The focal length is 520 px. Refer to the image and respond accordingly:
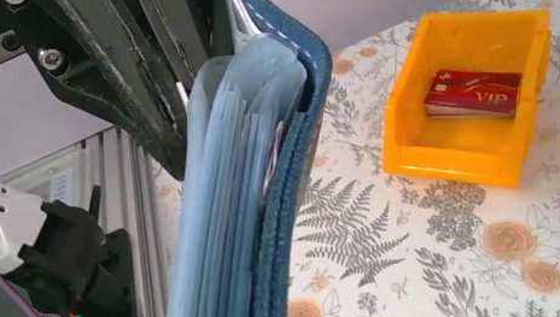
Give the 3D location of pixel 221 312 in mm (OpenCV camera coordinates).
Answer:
(-7, 19, 63)

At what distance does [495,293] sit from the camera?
448mm

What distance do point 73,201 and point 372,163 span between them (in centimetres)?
39.7

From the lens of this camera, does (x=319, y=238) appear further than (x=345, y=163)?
No

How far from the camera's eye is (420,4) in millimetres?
759

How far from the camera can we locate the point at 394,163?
527 mm

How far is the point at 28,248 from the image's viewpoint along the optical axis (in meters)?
0.408

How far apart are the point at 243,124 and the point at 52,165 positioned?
750 millimetres

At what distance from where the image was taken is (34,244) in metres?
0.417

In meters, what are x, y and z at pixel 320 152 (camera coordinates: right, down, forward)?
(0.044, -0.006, 0.610)

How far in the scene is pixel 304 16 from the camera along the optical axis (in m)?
0.719

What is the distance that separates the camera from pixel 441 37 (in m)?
0.591

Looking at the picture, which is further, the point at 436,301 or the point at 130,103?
the point at 436,301

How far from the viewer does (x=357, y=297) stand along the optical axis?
0.478m

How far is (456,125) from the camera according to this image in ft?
1.891

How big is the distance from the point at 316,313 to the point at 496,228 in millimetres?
179

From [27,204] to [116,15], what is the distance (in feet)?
1.275

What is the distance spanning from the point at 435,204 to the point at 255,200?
0.478 metres

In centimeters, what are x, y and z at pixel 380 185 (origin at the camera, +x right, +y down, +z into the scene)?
(10.3, 2.9, 55.6)

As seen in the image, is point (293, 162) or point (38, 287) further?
point (38, 287)

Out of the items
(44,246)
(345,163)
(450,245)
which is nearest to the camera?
(44,246)

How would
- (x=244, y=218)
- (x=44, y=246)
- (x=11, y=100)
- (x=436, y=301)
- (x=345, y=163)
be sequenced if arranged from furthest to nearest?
(x=11, y=100), (x=345, y=163), (x=436, y=301), (x=44, y=246), (x=244, y=218)

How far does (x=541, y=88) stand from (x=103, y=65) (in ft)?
1.822
